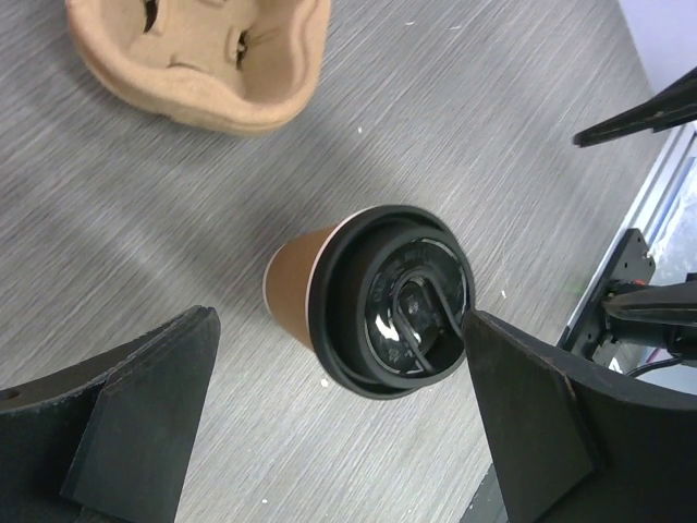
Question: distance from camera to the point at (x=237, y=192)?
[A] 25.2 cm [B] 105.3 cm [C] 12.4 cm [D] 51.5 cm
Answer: [A] 25.2 cm

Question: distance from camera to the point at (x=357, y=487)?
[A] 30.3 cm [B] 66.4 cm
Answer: [A] 30.3 cm

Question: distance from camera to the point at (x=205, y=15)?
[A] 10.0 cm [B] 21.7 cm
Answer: [B] 21.7 cm

